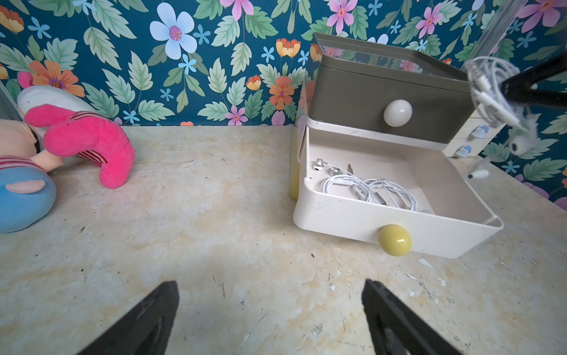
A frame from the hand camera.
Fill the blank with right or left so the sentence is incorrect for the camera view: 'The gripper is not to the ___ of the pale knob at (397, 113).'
left
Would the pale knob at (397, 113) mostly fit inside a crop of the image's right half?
yes
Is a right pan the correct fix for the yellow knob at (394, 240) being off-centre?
yes
